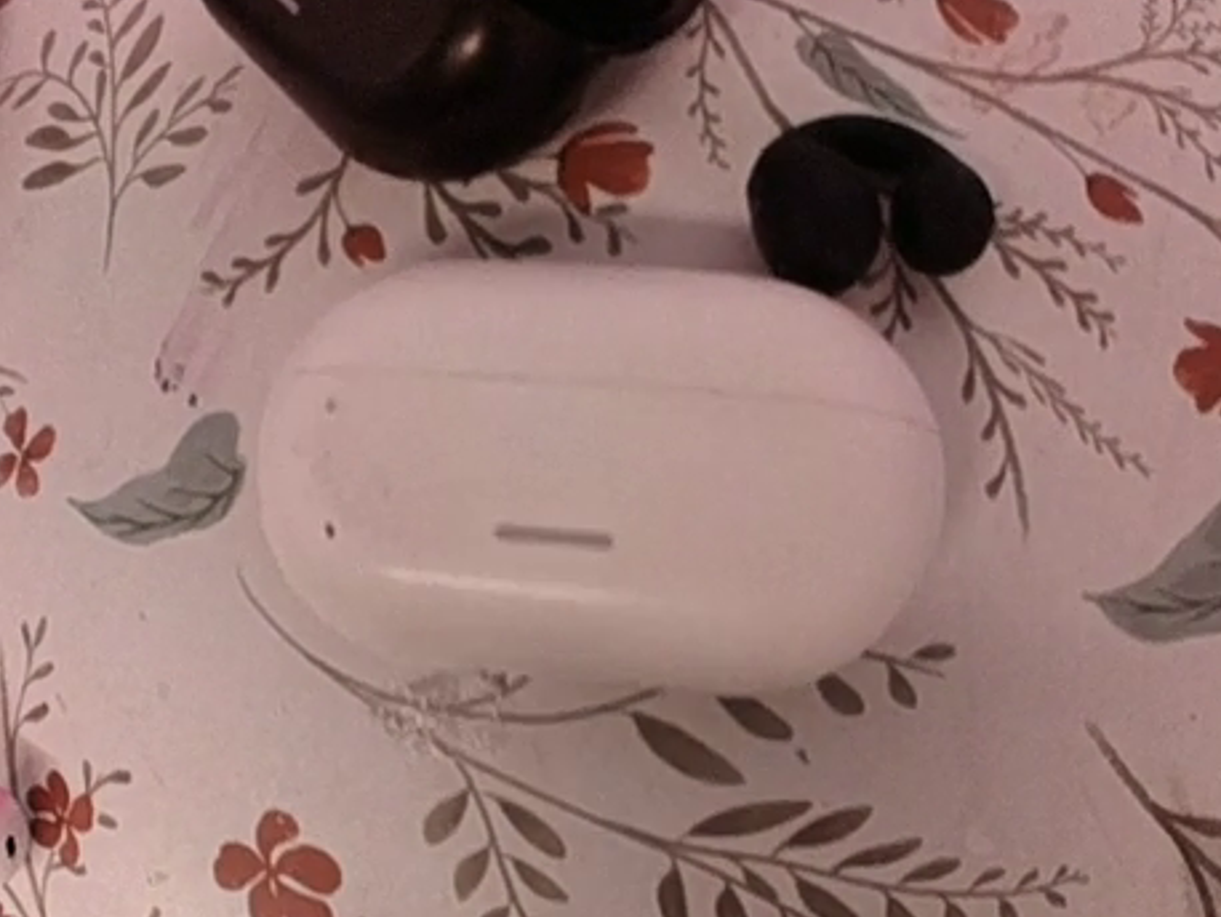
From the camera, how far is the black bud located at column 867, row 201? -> It's about 8.8 centimeters away.
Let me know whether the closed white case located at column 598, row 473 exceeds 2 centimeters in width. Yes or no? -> Yes
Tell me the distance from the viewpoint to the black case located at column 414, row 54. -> Close to 7.6 centimeters.
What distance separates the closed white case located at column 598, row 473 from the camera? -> 7.5 centimeters from the camera.
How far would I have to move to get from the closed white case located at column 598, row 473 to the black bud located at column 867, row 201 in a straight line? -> That's roughly 4.2 centimeters.
